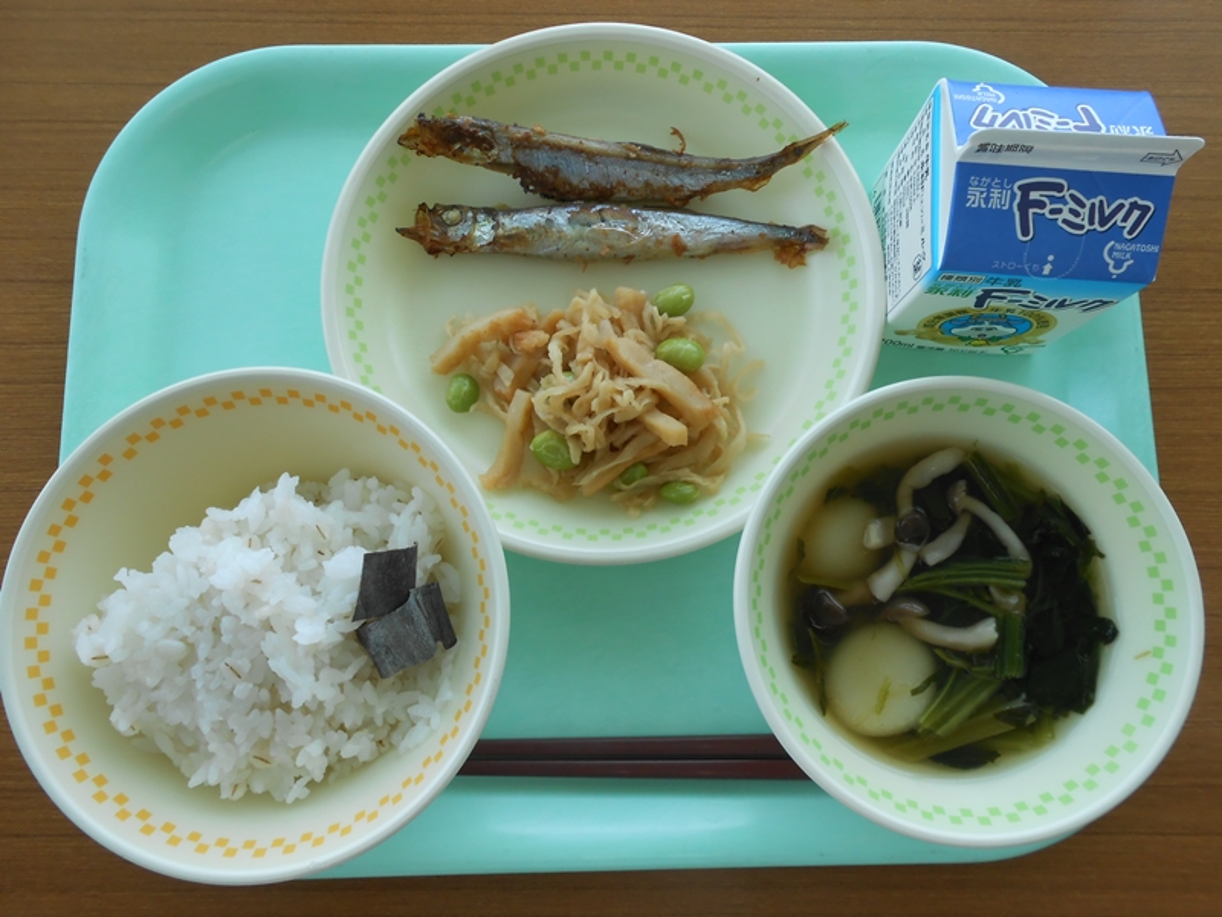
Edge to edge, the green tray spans 351 millimetres.
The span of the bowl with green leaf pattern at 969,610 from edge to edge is 144 millimetres.
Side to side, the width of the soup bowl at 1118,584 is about 134 millimetres.
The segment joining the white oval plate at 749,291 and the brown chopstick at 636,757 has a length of 170 millimetres.
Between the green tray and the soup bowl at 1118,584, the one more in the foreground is the soup bowl.
